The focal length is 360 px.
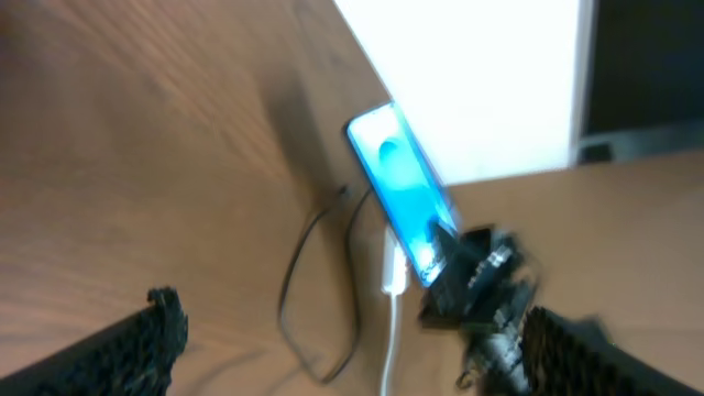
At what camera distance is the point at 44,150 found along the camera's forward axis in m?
0.212

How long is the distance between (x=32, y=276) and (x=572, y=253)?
1026mm

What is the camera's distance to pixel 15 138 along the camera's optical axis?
20.1 cm

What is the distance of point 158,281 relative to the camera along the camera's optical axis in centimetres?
27.2

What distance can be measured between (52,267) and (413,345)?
704 mm

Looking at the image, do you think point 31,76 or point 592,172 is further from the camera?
point 592,172

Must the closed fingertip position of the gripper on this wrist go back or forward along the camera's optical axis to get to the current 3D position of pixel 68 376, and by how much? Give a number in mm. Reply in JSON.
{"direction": "back", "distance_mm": 34}

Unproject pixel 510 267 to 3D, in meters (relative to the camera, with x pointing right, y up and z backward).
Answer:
(0.155, -0.069, -0.353)

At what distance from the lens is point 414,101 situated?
2.577ft

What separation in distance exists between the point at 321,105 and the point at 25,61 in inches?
13.46

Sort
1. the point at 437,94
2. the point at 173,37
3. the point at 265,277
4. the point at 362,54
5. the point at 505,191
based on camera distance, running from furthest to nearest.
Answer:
the point at 505,191 > the point at 437,94 > the point at 362,54 > the point at 265,277 > the point at 173,37

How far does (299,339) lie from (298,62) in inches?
13.68

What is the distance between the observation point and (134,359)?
0.079 meters

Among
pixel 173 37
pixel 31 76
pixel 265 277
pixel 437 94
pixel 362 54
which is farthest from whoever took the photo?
pixel 437 94

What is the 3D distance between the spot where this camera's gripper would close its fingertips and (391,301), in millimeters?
619

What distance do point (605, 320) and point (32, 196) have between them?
40.49 inches

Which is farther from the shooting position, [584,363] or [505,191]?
[505,191]

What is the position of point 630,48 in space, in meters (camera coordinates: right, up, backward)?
(0.552, 0.299, -0.707)

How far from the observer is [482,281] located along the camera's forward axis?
319 millimetres

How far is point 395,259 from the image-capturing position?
65.7 cm

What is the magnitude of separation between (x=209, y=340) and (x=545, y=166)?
994 mm

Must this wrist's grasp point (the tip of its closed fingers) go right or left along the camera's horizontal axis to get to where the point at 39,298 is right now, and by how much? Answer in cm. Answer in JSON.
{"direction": "left", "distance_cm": 18.2}

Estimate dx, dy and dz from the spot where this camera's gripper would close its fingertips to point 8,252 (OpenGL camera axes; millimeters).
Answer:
(-190, 4, -99)

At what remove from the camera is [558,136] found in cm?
88.3

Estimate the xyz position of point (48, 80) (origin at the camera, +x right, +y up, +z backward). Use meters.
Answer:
(-0.188, 0.072, -0.217)

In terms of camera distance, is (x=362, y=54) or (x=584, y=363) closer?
(x=584, y=363)

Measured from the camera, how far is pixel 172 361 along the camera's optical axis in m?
0.095
